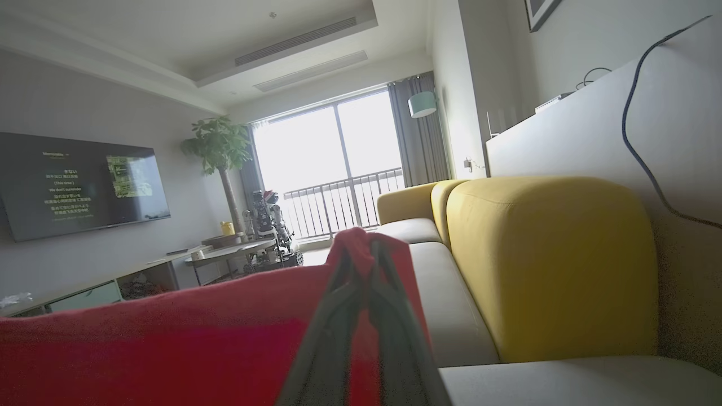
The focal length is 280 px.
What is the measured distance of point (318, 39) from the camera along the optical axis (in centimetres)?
304.3

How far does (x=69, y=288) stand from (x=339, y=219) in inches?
123.26

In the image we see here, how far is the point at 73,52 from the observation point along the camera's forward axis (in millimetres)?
2218

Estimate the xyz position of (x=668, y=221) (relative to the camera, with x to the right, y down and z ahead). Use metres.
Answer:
(0.557, -0.007, 0.480)

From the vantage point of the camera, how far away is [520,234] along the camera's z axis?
58.2 cm

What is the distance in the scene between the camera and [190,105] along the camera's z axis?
3519mm

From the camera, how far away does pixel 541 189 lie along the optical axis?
0.585 meters

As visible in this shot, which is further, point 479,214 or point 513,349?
point 479,214

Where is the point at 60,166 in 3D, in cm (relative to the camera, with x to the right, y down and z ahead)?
(-231.1, -45.4, 202.3)

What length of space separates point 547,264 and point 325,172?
3.998 m

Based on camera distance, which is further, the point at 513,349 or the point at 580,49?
the point at 580,49

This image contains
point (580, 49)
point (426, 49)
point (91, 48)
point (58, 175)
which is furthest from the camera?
point (426, 49)

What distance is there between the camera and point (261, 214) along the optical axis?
3.161 m

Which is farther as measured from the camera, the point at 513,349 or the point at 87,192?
the point at 87,192

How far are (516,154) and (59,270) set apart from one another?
3094mm

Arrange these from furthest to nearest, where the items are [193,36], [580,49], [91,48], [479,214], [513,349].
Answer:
[193,36]
[91,48]
[580,49]
[479,214]
[513,349]

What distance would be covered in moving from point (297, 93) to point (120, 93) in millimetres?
2086

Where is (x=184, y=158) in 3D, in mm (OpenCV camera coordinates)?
(-2123, -804, 3294)

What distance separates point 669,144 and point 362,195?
12.723 feet

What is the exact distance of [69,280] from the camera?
2.007 m

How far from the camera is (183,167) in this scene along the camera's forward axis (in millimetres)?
3254

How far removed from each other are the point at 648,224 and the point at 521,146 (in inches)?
28.93

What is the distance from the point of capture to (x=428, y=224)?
7.710 feet
